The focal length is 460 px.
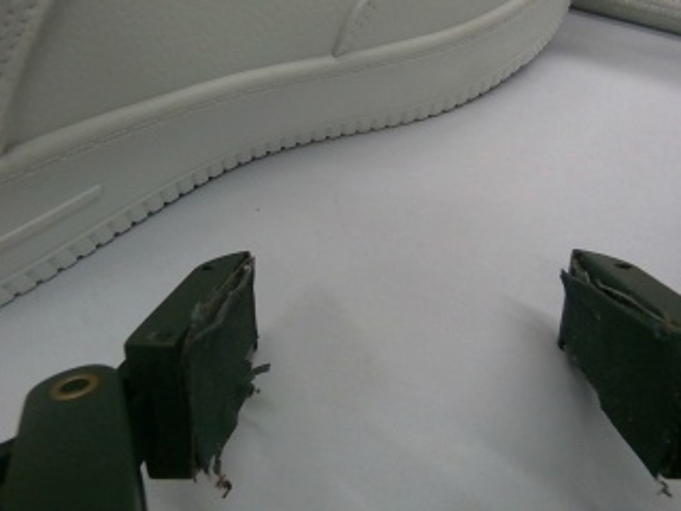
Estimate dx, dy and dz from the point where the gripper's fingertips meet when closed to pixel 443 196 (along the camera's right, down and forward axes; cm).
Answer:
(1.5, -2.4, 2.3)

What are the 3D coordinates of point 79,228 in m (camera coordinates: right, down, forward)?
(-0.066, -0.007, 0.122)

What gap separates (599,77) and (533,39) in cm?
3.0

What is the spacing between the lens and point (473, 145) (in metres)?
0.15

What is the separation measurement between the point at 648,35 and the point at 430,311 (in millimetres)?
169

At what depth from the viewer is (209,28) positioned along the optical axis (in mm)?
106

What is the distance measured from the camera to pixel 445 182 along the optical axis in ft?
0.45

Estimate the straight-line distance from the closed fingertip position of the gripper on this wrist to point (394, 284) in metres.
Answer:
0.006

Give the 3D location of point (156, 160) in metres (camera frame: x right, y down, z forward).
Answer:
(-0.047, -0.025, 0.123)

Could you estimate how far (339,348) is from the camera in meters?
0.11

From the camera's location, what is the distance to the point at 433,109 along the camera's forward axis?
6.13 inches

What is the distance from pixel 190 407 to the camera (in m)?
0.06

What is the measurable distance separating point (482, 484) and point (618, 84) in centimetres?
15.4

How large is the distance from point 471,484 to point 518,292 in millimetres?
47

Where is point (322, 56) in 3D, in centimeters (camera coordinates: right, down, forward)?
(-0.5, -5.4, 12.6)

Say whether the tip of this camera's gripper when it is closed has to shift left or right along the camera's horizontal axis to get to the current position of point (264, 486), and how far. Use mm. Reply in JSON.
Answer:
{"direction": "left", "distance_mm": 30}

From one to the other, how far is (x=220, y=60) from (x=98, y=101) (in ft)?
0.09

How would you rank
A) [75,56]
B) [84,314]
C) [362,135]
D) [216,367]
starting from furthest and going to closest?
[362,135] → [84,314] → [75,56] → [216,367]

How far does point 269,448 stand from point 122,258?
2.65 inches

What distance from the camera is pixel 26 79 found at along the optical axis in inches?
3.67

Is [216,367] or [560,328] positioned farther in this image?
[560,328]

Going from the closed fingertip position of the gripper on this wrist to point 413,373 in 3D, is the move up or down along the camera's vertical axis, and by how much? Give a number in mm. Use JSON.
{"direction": "down", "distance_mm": 20}

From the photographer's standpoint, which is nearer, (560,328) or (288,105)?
(560,328)

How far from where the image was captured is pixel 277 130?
0.14 m

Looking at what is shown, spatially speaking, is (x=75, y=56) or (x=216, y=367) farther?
(x=75, y=56)

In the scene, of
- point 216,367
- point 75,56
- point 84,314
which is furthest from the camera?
point 84,314

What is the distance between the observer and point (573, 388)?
9.6 cm
